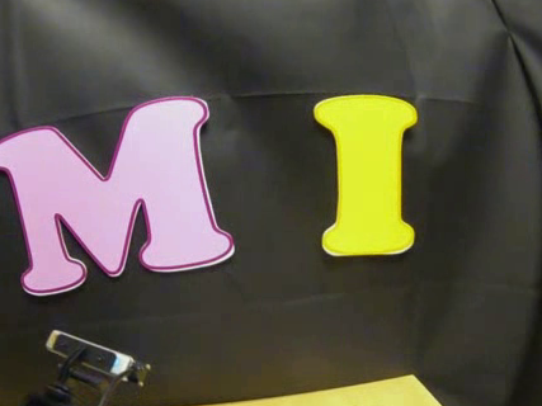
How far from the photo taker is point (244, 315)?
2.248ft

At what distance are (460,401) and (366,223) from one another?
0.541m

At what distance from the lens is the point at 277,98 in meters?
0.651

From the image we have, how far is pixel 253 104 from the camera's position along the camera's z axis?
0.645 m

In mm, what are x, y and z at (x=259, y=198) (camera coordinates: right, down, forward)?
(-18, -8, 666)

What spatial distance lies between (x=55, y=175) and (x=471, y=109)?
0.755m

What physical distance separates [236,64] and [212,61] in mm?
38

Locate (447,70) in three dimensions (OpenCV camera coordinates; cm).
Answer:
(34.3, -30.8, 69.2)

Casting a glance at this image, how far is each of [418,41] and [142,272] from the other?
0.699m

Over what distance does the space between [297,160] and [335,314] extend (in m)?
0.317

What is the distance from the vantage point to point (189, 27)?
61.3cm

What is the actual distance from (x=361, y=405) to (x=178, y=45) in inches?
31.38

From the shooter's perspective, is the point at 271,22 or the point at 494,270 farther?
the point at 494,270

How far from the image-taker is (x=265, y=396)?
28.53 inches

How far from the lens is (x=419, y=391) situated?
711mm

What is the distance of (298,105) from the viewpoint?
0.659 meters

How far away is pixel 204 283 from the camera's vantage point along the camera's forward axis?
2.176ft

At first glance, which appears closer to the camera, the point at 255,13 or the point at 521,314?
the point at 255,13

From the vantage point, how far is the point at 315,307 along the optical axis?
70.7 cm

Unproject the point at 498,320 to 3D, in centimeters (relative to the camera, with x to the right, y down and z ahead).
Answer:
(52.0, 24.3, 77.4)

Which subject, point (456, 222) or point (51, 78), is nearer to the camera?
point (51, 78)
